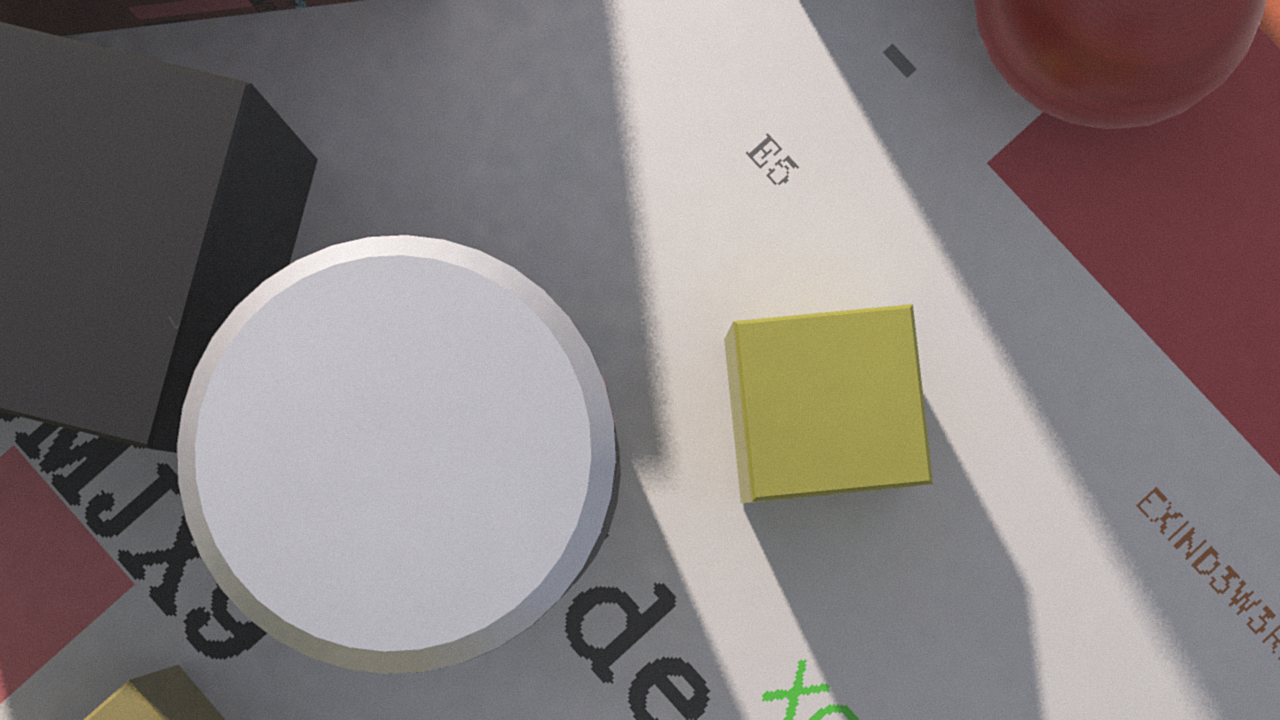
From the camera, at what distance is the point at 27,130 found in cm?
32.6

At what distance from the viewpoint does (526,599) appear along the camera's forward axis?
28.0 centimetres

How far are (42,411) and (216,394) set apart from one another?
0.058 meters

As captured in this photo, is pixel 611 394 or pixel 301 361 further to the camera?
pixel 611 394

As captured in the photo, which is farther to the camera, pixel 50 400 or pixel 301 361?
pixel 50 400

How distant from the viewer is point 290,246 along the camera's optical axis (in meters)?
0.391

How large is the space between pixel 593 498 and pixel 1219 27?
6.73 inches

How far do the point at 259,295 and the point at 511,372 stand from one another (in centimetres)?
4.5

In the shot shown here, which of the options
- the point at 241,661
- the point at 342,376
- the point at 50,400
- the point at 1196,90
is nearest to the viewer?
the point at 342,376

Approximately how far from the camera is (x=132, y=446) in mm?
392

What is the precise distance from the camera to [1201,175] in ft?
1.308

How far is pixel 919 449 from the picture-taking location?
35.4 centimetres

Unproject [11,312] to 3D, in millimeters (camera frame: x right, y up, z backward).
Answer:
(-120, 9, -323)

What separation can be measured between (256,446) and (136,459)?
0.400ft

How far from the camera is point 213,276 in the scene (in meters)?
0.335

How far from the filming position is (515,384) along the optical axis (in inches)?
11.14

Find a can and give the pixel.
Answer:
(397, 455)

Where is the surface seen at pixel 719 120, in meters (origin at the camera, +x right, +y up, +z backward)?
(0.019, 0.056, -0.399)
